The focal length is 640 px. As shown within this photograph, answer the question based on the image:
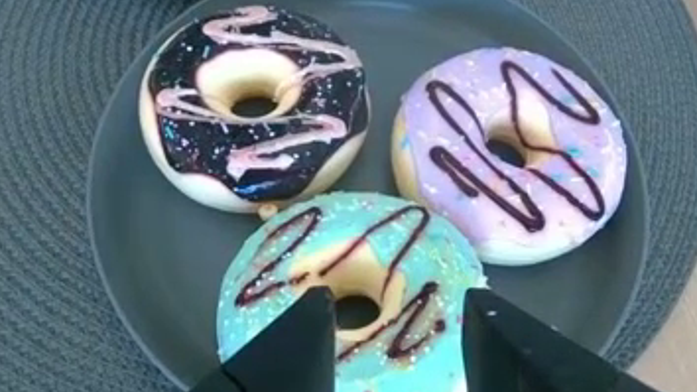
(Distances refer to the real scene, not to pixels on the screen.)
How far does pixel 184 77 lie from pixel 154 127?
0.070 ft

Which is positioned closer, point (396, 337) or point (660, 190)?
point (396, 337)

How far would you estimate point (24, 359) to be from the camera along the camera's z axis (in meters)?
0.209

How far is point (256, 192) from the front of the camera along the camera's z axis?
21.3 cm

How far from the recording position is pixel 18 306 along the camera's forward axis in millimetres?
217

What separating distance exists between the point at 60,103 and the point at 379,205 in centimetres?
14.2

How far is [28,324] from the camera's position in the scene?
0.705 feet

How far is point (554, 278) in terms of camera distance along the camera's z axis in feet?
0.738

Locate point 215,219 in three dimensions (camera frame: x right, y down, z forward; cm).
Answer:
(-4.8, 0.9, 22.8)

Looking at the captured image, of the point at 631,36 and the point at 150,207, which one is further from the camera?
the point at 631,36

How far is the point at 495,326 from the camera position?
0.289ft

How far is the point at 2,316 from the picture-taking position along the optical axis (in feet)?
0.707

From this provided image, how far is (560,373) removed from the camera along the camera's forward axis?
73 millimetres

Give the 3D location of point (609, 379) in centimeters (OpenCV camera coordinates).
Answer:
(3.0, 2.1, 7.2)

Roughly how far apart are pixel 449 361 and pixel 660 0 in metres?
0.221

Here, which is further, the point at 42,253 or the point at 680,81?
the point at 680,81
